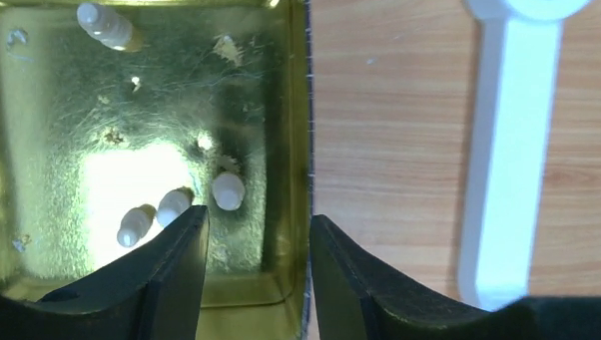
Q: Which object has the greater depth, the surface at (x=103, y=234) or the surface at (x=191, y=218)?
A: surface at (x=103, y=234)
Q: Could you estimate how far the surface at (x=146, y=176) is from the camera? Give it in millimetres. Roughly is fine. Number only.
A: 215
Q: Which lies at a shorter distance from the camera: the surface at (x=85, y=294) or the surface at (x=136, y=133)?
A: surface at (x=85, y=294)
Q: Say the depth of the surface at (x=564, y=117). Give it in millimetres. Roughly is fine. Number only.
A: 250
